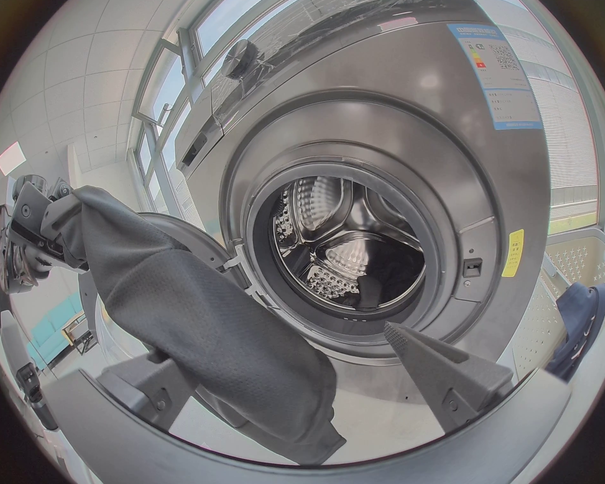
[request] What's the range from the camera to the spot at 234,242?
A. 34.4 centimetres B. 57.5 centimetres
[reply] A
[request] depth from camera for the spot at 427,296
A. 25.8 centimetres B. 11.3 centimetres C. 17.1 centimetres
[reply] C
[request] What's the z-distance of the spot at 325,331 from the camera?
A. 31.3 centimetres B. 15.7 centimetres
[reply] A
